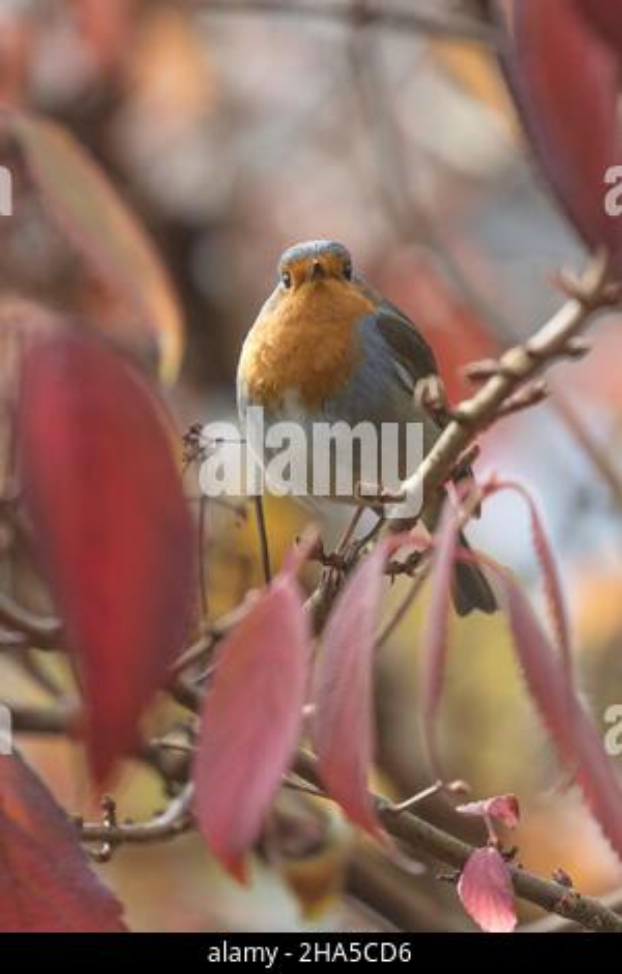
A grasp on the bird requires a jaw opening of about 6 cm.
